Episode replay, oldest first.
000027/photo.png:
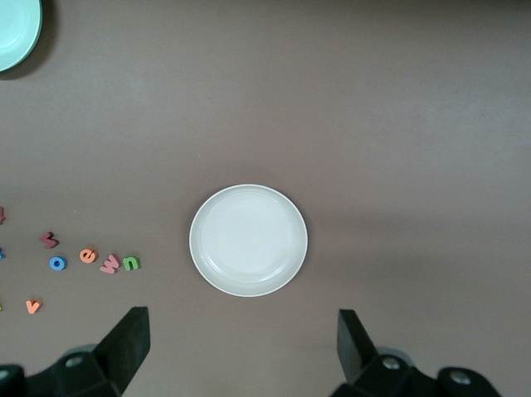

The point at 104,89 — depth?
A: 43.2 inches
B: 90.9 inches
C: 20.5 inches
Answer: C
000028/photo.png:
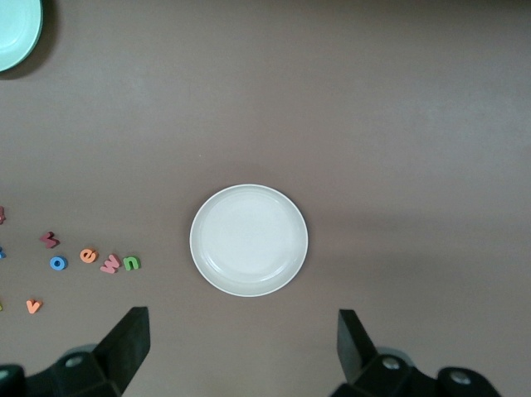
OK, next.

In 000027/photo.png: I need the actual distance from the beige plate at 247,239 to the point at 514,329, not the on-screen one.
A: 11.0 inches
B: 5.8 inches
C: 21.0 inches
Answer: C
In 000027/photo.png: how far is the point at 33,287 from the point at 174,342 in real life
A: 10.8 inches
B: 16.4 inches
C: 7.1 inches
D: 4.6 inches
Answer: A
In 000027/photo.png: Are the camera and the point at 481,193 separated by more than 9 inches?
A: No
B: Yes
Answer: B
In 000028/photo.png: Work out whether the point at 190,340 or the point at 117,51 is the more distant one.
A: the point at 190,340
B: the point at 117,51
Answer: A
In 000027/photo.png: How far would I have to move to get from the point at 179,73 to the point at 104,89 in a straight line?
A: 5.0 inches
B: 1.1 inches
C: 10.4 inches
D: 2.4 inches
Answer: A
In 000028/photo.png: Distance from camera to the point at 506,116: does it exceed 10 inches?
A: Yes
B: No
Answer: A
